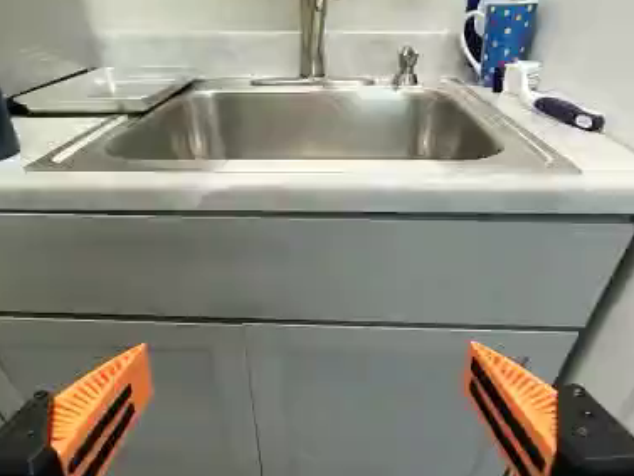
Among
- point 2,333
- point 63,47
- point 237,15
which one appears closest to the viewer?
point 2,333

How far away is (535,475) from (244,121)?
2.538 feet

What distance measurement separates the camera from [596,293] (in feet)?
1.508

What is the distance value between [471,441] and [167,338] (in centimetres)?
47.9

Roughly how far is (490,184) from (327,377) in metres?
0.312

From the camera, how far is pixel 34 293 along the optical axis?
1.554 ft

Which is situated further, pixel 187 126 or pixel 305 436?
pixel 187 126

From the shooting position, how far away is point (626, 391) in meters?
0.440

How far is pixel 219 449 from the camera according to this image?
61.1 cm

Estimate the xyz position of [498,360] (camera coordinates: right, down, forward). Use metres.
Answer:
(0.071, 0.049, 0.157)

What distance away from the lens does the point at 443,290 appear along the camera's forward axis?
1.516 ft

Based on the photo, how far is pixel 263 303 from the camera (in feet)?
1.558

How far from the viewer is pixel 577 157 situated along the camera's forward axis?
0.458 metres

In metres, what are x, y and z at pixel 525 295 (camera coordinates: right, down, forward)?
(0.239, 0.067, 0.463)

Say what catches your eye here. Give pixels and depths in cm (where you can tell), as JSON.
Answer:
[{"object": "blue spotted mug", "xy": [512, 32], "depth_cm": 71.6}, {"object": "dark-handled utensil", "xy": [570, 111], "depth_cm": 55.8}, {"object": "tray", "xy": [105, 91]}, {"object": "sink", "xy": [298, 126], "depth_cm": 80.3}]

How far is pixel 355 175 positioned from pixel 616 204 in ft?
0.854

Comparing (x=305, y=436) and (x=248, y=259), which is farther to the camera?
(x=305, y=436)

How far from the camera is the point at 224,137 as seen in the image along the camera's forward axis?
813 mm
